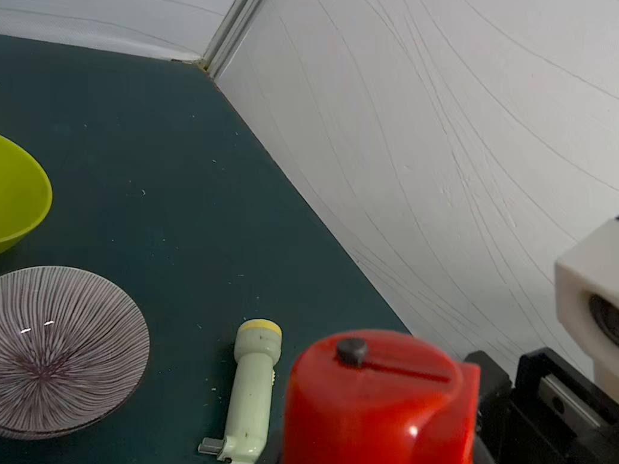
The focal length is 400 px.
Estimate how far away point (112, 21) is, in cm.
56.5
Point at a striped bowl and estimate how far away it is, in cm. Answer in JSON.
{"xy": [42, 354], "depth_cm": 28.9}
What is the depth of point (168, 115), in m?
0.575
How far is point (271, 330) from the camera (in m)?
0.412
